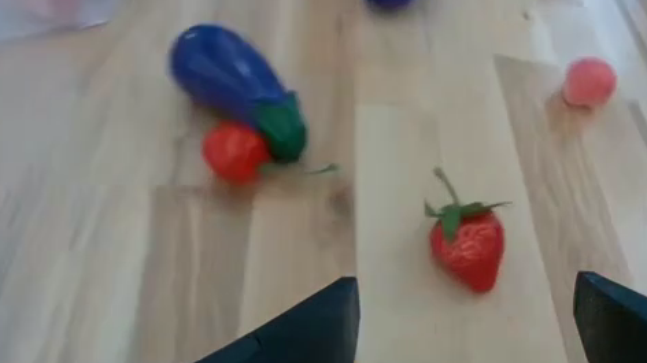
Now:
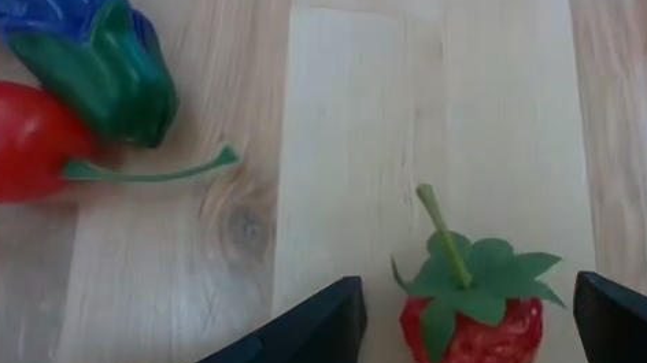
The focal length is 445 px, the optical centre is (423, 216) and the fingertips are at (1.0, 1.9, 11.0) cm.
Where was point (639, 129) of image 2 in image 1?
[552, 164]
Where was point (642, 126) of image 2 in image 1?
[553, 163]
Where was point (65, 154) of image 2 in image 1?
[260, 160]
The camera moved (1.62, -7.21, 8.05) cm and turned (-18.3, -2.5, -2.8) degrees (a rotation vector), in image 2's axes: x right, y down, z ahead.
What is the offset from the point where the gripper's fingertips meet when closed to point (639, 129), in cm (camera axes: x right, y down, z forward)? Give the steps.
Match in image 1: (552, 164)
Lens distortion: small
Corrected for the turn = (552, 164) rotated by (18.3, 2.5, 2.8) degrees = (593, 15)
Shift in y = 15 - 129 = -114 px
Pixels from centre = 15 - 216 = -201 px
Depth = (focal length * move down - pixels from centre * move ahead) / shift = (445 * (-7.21) - (-201) * 8.05) / (-114) = (-3208.45 - (-1618.05)) / (-114) = -1590.4 / (-114) = 14.0 cm
Right of the camera = (x - centre x) * depth / focal length = (639 - 423) * 14.0 / 445 = 6.8 cm
Down from the camera = (y - centre y) * depth / focal length = (129 - 216) * 14.0 / 445 = -2.7 cm
From the fingertips = (right, down, depth) - fingertips = (6.8, -2.7, 14.0) - (1.0, 1.9, 11.0) = (5.8, -4.6, 3.0) cm
Between the fingers? no
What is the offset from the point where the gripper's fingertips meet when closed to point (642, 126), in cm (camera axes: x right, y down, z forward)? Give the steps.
Match in image 1: (553, 163)
Lens distortion: small
Corrected for the turn = (553, 163) rotated by (18.3, 2.5, 2.8) degrees = (594, 14)
Shift in y = 14 - 126 = -112 px
Pixels from centre = 14 - 216 = -202 px
Depth = (focal length * move down - pixels from centre * move ahead) / shift = (445 * (-7.21) - (-202) * 8.05) / (-112) = (-3208.45 - (-1626.1)) / (-112) = -1582.35 / (-112) = 14.1 cm
Right of the camera = (x - centre x) * depth / focal length = (642 - 423) * 14.1 / 445 = 6.9 cm
Down from the camera = (y - centre y) * depth / focal length = (126 - 216) * 14.1 / 445 = -2.9 cm
From the fingertips = (right, down, depth) - fingertips = (6.9, -2.9, 14.1) - (1.0, 1.9, 11.0) = (5.9, -4.8, 3.1) cm
Between the fingers? no
